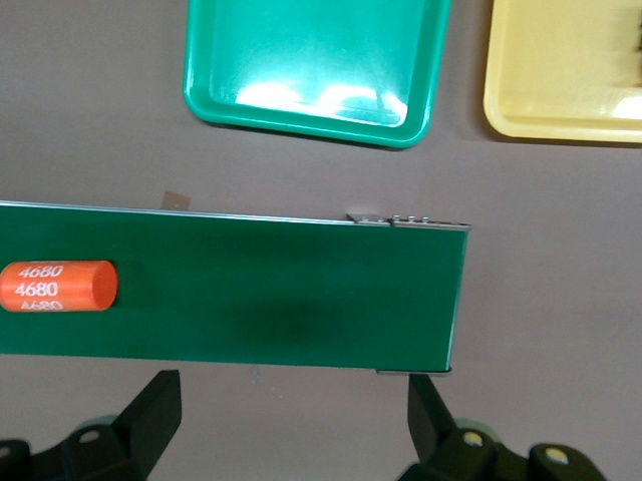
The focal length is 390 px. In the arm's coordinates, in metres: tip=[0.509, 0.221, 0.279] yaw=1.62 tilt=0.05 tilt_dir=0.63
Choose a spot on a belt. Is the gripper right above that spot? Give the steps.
Belt: at (300, 291)
Spot straight below the gripper: (304, 269)
Offset right in the picture ≈ -0.004 m
Offset up in the picture ≈ -0.022 m
Picture right, in the arm's axes = (cos(yaw), sin(yaw)) = (cos(1.62), sin(1.62)) = (-0.049, 0.999)
Picture up, in the arm's axes = (-sin(yaw), cos(yaw)) = (-0.999, -0.049)
Move = offset right · picture right + offset up · picture up = -0.004 · (-0.049, 0.999) + (-0.022) · (-0.999, -0.049) = (0.022, -0.003) m
New position = tip + move = (0.509, 0.221) + (0.022, -0.003) = (0.531, 0.218) m
Length of the move = √(0.022² + (-0.003)²) = 0.022 m
Lined up (within 0.02 m)? 0.022 ≥ 0.02, so no
